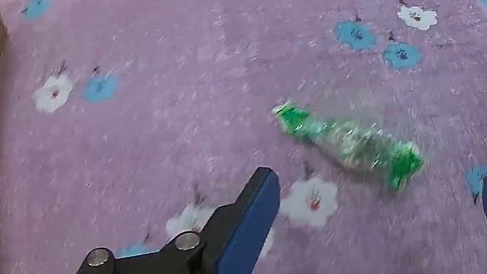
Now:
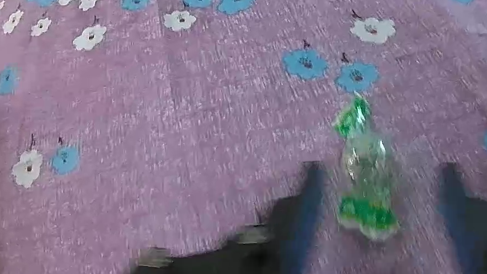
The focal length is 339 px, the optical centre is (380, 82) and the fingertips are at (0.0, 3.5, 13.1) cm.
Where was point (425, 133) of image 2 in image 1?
[459, 114]
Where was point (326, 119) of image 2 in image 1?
[373, 87]
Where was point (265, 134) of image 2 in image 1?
[316, 91]
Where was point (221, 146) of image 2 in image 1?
[274, 96]
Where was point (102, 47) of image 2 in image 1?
out of view
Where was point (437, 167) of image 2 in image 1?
[468, 143]
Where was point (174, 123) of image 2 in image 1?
[226, 68]
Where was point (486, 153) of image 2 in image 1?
out of view
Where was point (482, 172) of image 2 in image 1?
out of view
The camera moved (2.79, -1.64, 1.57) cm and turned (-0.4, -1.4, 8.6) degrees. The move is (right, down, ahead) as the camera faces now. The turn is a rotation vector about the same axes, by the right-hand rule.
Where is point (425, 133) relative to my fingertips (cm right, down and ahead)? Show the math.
Match in image 1: (459, 114)
Lens distortion: small
Without the rotation = (459, 114) rotated by (0.4, 1.4, -8.6) degrees = (471, 99)
Parallax in x = 471 - 425 = 46 px
Pixels from centre = 471 - 380 = 91 px
Depth = (focal length · move right - pixels from centre · move ahead) / parallax = (339 · 2.79 - 91 · 1.57) / 46 = (945.81 - 142.87) / 46 = 802.94 / 46 = 17.5 cm
Right of the camera = (x - centre x) · depth / focal length = (425 - 380) · 17.5 / 339 = 2.3 cm
Down from the camera = (y - centre y) · depth / focal length = (133 - 82) · 17.5 / 339 = 2.6 cm
Offset = (right, down, depth) - fingertips = (2.3, 2.6, 17.5) - (0.0, 3.5, 13.1) = (2.3, -0.9, 4.4) cm
Would closing now pinch that exact spot? no
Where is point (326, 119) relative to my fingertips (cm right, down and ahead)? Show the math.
Match in image 1: (373, 87)
Lens distortion: small
Without the rotation = (373, 87) rotated by (0.4, 1.4, -8.6) degrees = (382, 85)
Parallax in x = 382 - 326 = 56 px
Pixels from centre = 382 - 380 = 2 px
Depth = (focal length · move right - pixels from centre · move ahead) / parallax = (339 · 2.79 - 2 · 1.57) / 56 = (945.81 - 3.14) / 56 = 942.67 / 56 = 16.8 cm
Right of the camera = (x - centre x) · depth / focal length = (326 - 380) · 16.8 / 339 = -2.7 cm
Down from the camera = (y - centre y) · depth / focal length = (119 - 82) · 16.8 / 339 = 1.8 cm
Offset = (right, down, depth) - fingertips = (-2.7, 1.8, 16.8) - (0.0, 3.5, 13.1) = (-2.7, -1.7, 3.7) cm
Would closing now pinch that exact spot? no
